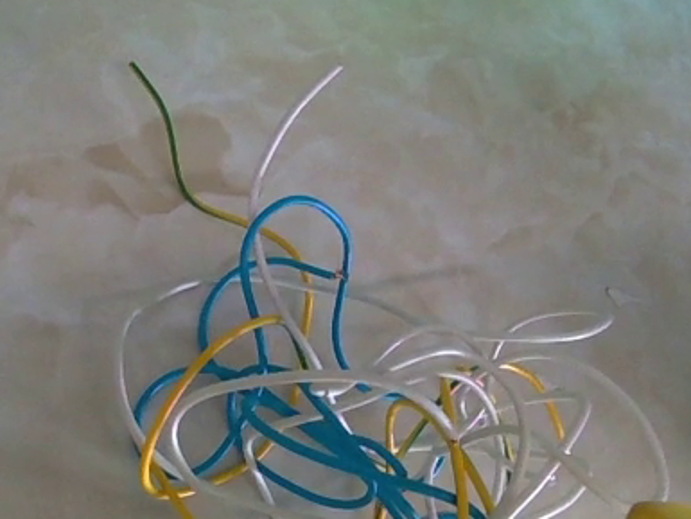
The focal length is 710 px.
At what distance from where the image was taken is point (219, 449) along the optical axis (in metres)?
0.159

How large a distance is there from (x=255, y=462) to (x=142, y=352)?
1.43 inches

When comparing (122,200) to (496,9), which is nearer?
(122,200)

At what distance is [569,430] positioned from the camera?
0.218 m

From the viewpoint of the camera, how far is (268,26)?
21.0 cm

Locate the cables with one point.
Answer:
(325, 433)

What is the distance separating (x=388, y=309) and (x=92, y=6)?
11.4cm

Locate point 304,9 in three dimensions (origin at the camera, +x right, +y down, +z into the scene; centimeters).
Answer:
(-1.3, -7.7, 21.9)

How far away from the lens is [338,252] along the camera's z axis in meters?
0.196

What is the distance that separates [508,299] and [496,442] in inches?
1.89

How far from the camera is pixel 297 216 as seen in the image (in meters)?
0.193

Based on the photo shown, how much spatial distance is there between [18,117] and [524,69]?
181 mm

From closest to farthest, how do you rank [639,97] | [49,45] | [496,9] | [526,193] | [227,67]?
[49,45] → [227,67] → [526,193] → [496,9] → [639,97]

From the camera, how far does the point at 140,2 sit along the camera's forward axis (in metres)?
0.189

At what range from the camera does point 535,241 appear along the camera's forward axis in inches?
9.42

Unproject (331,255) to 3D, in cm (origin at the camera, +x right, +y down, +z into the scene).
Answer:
(-0.4, -0.1, 19.4)

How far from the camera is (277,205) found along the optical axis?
0.575 ft

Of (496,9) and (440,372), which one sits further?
(496,9)
